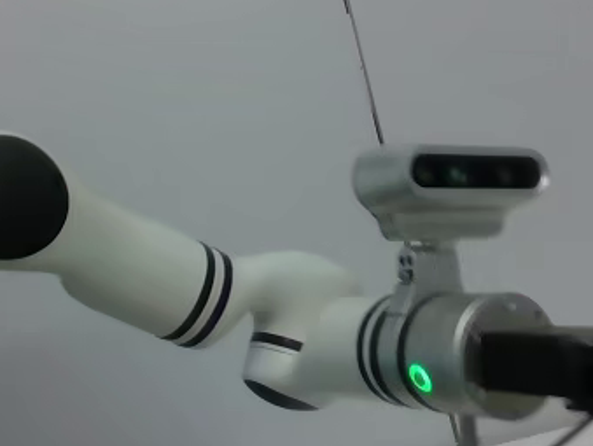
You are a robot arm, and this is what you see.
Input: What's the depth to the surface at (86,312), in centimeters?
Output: It's 87.8 cm away.
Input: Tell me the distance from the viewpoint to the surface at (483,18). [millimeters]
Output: I'd estimate 890 mm.
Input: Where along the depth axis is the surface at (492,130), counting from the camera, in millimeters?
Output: The depth is 900 mm.
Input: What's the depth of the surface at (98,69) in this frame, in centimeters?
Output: About 86.3 cm.
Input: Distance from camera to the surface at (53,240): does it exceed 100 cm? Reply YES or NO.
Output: NO
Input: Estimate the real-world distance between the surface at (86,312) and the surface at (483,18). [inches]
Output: Roughly 16.2 in.
